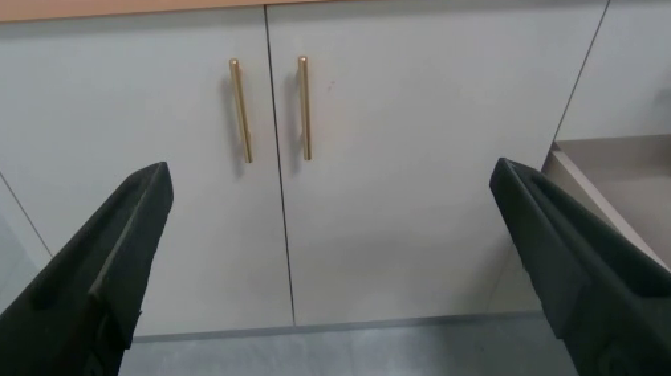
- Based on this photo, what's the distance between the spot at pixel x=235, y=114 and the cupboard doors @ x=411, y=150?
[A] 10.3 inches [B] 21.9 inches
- A
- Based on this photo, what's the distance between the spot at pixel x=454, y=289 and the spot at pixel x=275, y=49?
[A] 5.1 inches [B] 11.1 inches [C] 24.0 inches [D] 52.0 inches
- C
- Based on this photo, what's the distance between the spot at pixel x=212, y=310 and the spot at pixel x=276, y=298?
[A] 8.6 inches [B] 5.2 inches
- B
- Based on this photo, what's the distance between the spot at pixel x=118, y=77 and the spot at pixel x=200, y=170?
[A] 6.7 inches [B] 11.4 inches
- A
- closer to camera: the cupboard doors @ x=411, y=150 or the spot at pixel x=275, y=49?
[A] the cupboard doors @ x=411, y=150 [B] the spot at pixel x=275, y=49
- B
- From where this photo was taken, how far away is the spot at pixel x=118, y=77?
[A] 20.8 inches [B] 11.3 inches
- A
